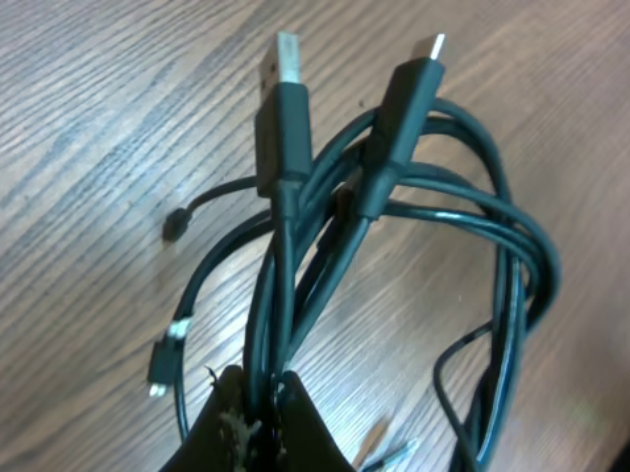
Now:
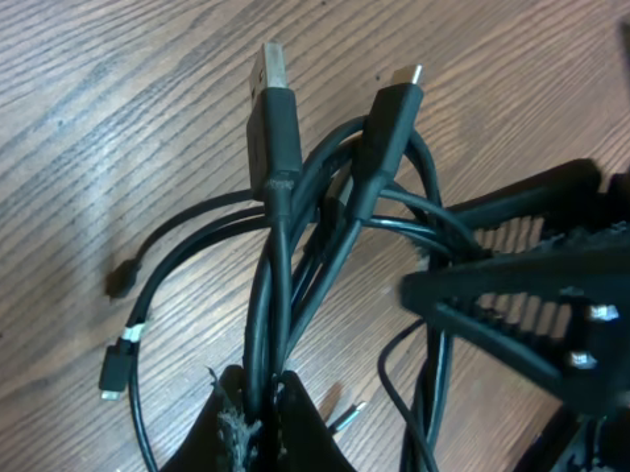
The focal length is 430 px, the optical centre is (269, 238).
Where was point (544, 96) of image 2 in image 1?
[564, 95]
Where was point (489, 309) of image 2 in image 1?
moved
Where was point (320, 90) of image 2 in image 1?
hidden
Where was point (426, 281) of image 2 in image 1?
moved
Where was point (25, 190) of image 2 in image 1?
out of view
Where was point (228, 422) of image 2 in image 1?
on the gripper
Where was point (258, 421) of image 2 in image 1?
on the gripper
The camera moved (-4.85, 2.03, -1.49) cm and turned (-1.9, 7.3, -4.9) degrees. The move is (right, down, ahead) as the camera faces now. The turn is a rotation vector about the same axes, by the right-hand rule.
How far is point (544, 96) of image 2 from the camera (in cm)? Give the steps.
In image 1: (564, 95)
Lens distortion: small
Corrected for the turn = (564, 95) rotated by (1.9, -7.3, 4.9) degrees = (503, 112)
Disparity in x = 503 − 544 = -41 px
Pixels from centre = 503 − 269 = 234 px
Depth = (focal length × move right − pixels from centre × move ahead) ÷ disparity = (430 × (-4.85) − 234 × (-1.49)) ÷ (-41) = (-2085.5 − (-348.66)) ÷ (-41) = -1736.84 ÷ (-41) = 42.4 cm
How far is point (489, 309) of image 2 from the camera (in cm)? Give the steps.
In image 1: it moved, so can't triangulate
Depth by eye ≈ 16.0 cm
